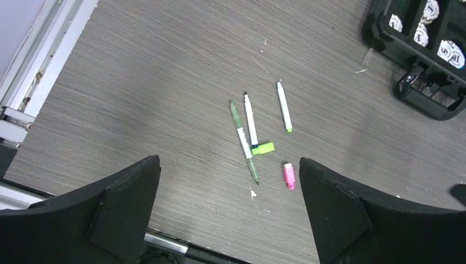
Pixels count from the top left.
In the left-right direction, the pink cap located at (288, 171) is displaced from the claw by 9.1 cm right.
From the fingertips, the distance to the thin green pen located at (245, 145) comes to 21.6 cm.
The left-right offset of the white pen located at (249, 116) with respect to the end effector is 2.9 cm right.
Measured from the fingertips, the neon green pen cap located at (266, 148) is 22.6 cm away.
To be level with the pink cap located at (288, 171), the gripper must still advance 11.3 cm.
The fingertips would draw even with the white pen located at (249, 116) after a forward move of 17.4 cm.
